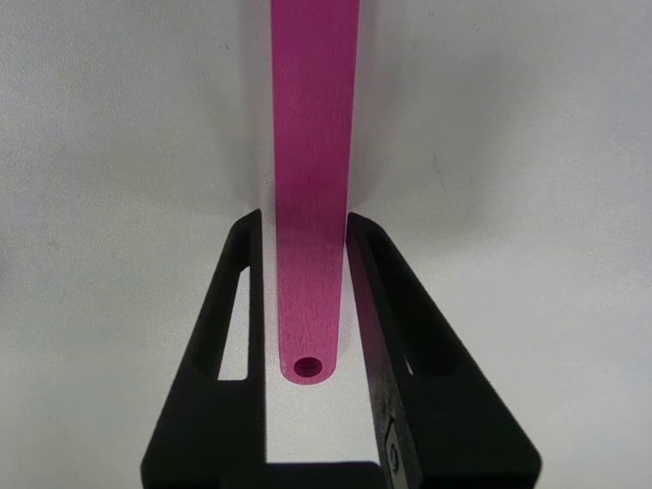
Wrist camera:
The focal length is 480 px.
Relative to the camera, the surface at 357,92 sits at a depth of 113 millimetres.
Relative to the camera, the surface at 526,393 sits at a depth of 179 millimetres.
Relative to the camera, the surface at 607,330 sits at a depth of 165 millimetres.
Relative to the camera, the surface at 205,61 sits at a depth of 104 millimetres.
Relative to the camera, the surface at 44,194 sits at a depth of 116 millimetres.
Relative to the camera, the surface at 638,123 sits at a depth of 126 millimetres.
